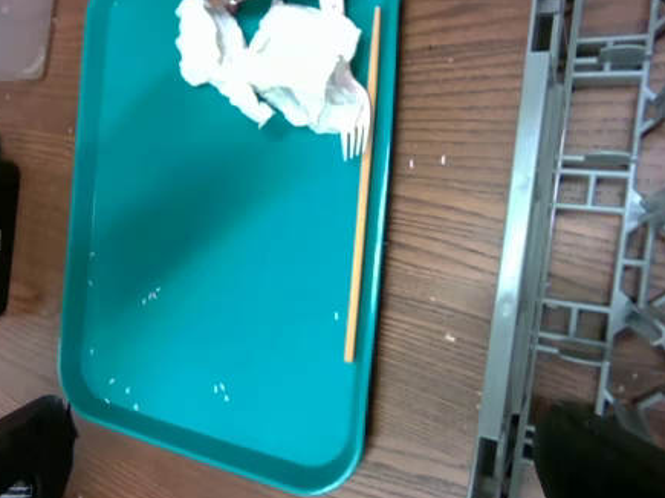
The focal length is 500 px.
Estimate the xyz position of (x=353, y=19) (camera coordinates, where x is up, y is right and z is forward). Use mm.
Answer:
(160, 14, 344)

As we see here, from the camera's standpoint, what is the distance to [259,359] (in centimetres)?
36.7

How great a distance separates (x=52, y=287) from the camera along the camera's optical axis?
18.70 inches

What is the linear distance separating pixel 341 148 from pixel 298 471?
22.7 centimetres

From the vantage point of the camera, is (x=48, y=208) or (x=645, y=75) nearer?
(x=645, y=75)

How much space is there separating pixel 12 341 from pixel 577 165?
1.765ft

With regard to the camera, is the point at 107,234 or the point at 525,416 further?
the point at 107,234

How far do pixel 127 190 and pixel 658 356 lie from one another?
0.401 metres

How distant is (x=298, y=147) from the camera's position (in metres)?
0.358

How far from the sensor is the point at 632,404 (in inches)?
10.46

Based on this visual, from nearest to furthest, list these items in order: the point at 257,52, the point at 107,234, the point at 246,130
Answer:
the point at 257,52 < the point at 246,130 < the point at 107,234

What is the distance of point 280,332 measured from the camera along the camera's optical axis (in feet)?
1.183

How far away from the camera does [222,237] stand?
1.262 ft

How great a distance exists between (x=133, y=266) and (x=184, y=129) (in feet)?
0.417

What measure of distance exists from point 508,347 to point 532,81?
108 mm

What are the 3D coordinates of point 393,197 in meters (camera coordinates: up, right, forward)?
(0.034, 0.040, 0.332)

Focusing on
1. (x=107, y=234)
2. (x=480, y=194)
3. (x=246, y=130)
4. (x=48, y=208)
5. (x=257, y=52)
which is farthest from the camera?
(x=48, y=208)

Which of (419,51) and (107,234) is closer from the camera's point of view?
(419,51)

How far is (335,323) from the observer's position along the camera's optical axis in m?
0.343

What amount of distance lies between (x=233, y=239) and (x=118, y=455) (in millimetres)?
230

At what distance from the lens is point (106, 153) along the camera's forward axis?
1.453ft

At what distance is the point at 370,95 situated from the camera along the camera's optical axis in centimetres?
33.0

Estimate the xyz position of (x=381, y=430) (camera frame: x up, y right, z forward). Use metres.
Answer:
(-0.120, 0.032, 0.332)
